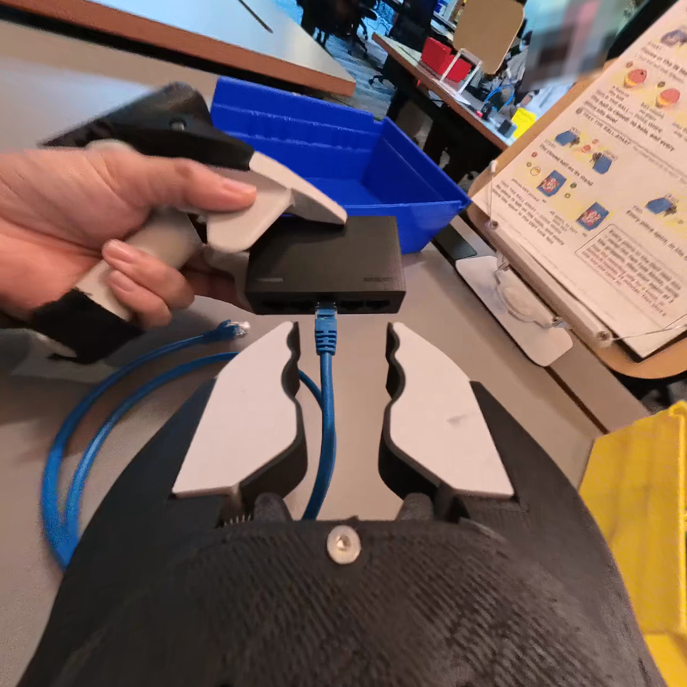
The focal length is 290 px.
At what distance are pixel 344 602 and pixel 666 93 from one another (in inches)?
21.68

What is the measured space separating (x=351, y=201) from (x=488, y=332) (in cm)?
30.6

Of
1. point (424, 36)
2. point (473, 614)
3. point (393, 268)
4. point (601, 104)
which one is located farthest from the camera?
point (424, 36)

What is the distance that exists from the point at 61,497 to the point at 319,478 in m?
0.16

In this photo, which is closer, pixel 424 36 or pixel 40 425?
pixel 40 425

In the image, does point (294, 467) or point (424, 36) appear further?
point (424, 36)

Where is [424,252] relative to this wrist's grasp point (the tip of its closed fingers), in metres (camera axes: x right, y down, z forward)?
(0.140, -0.149, 0.351)

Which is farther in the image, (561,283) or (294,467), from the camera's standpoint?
(561,283)

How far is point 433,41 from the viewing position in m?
1.75

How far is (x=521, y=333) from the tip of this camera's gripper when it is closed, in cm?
43.7

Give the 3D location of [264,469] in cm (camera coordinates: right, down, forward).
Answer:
(-1.8, 2.9, 6.6)

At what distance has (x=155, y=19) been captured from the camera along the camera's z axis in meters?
0.46

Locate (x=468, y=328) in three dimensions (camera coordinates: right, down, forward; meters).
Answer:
(0.183, -0.022, 0.424)

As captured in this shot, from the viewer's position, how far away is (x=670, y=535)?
0.688 feet

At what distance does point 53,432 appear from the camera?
179 mm

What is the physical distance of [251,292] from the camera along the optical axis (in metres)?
0.15

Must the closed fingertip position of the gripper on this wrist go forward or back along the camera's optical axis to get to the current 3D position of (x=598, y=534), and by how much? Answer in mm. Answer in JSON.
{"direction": "back", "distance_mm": 89}

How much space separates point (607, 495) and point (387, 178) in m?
0.52

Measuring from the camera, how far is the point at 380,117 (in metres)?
3.13

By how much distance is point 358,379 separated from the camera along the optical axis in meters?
0.29

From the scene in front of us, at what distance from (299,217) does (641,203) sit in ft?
1.34

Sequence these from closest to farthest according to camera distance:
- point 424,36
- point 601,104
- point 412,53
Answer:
point 601,104, point 412,53, point 424,36

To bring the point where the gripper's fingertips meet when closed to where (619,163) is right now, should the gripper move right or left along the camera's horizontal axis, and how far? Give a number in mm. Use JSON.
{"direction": "right", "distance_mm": 323}

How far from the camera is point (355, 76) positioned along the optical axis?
3576 millimetres

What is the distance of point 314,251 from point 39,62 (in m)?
0.51

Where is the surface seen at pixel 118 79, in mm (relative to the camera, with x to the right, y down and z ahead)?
(-318, -374, 408)

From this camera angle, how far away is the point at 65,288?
137 mm
